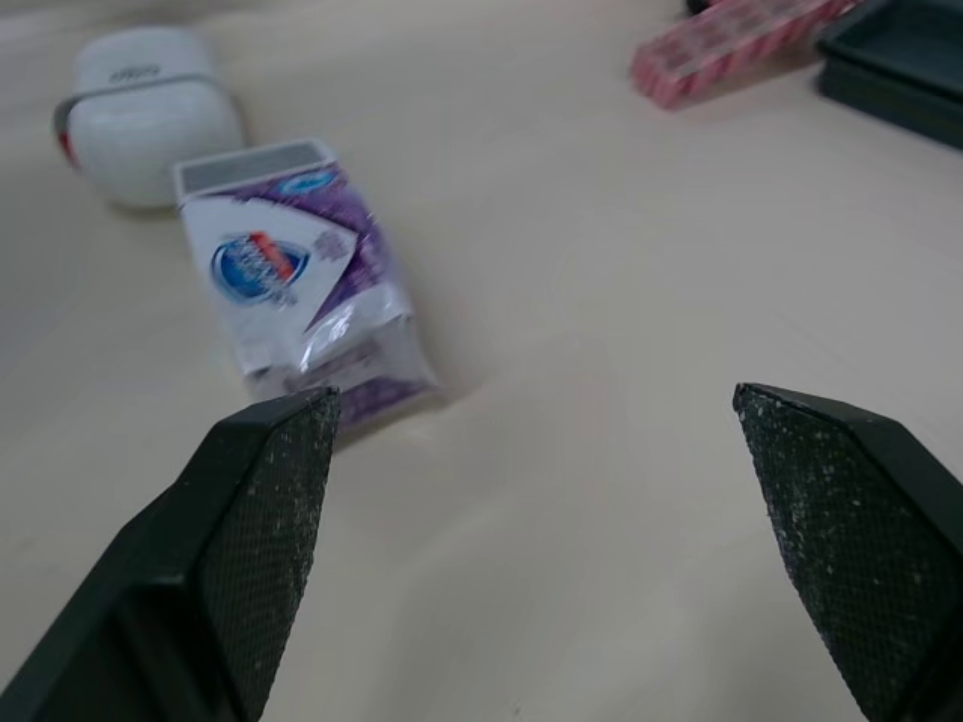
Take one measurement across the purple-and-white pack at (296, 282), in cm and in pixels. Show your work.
Actual size ≈ 5.5 cm
Endpoints: (220, 315), (386, 245)
Size in the image = √((386 − 220)² + (315 − 245)²) = 180 px
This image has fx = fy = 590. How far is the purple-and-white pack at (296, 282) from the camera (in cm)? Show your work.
Depth = focal length × actual size ÷ size in the image = 590 × 5.5 ÷ 180 = 18.0 cm
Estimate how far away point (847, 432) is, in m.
0.073
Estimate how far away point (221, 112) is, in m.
0.247
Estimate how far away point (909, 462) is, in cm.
6.7
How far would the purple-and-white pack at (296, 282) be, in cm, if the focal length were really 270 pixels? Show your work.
Depth = focal length × actual size ÷ size in the image = 270 × 5.5 ÷ 180 = 8.2 cm
